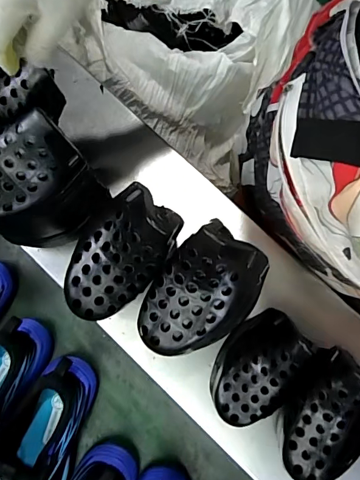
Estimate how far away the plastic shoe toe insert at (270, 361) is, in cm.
43.5
